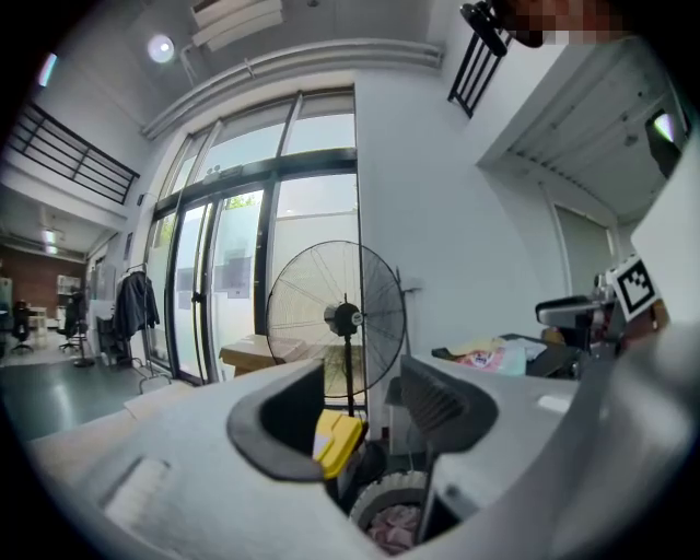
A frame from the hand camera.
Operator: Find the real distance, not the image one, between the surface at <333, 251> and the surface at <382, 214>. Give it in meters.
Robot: 0.583m
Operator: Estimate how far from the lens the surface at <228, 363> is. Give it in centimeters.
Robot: 87.7cm
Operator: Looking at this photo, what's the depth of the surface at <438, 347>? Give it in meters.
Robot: 1.074m
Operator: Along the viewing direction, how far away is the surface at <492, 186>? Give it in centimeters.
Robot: 121.7cm
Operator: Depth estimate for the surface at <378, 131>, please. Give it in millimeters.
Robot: 1296mm
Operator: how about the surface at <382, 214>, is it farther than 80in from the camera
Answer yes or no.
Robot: no
